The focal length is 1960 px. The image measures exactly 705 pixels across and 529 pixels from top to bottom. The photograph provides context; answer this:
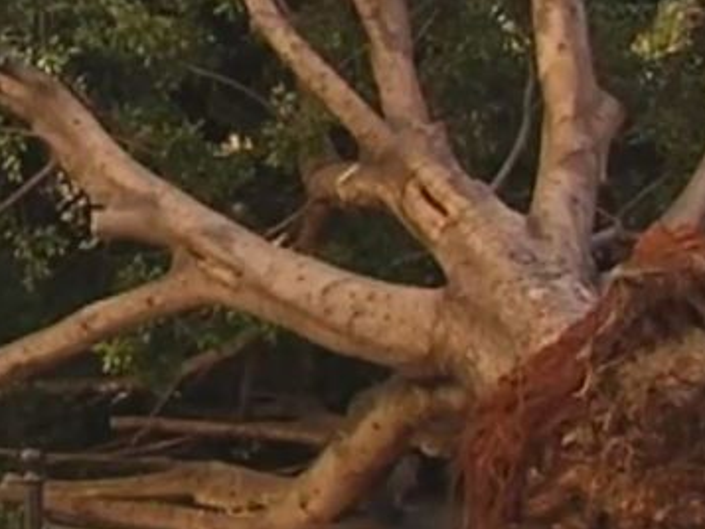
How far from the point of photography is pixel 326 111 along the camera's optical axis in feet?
39.0

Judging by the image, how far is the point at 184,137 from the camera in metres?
12.6

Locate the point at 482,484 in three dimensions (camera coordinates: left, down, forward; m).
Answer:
(-0.51, 0.87, 7.80)

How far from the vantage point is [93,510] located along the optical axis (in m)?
13.7

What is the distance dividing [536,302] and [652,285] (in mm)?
1695

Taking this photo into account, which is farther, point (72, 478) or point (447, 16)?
point (72, 478)

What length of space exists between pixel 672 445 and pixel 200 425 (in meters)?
7.60

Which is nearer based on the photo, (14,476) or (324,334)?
(324,334)

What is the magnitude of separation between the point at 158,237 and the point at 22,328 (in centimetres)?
408

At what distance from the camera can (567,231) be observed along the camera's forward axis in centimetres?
972

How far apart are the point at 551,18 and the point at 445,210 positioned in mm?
1231

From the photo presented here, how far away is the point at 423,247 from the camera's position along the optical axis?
11.8 m

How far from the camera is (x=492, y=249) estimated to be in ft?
31.6

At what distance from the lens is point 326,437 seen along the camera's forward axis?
44.9ft

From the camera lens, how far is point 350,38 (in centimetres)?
1233

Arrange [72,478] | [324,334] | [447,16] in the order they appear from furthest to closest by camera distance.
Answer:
[72,478], [447,16], [324,334]

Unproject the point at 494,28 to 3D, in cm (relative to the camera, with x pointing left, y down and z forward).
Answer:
(-87, -146, 1244)

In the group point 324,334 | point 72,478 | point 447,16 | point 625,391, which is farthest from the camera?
point 72,478

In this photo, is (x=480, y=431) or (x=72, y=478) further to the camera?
(x=72, y=478)

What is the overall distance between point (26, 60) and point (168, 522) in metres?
3.43

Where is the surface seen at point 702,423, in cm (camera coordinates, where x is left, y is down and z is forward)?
(-123, 57, 710)

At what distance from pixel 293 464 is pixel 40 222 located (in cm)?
270

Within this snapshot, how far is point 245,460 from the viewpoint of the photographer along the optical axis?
15.1 m
